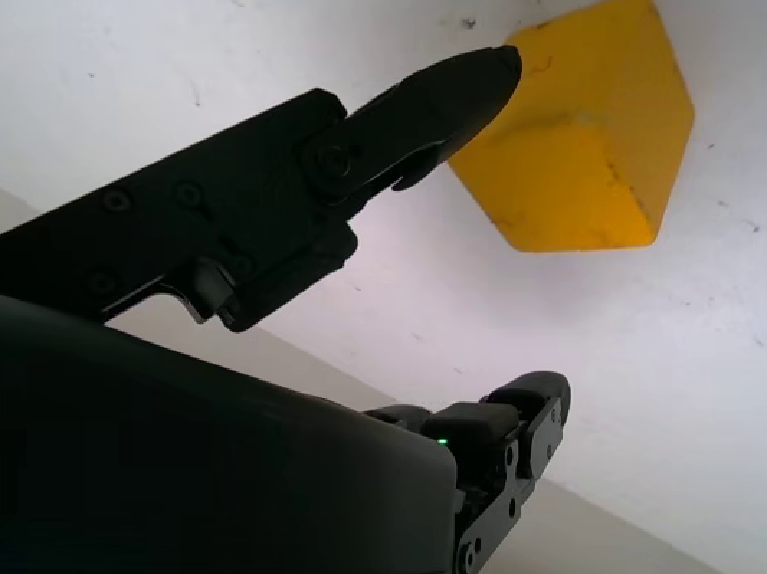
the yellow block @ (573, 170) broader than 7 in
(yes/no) No
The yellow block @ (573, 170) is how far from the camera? Roughly 6 in from the viewpoint.
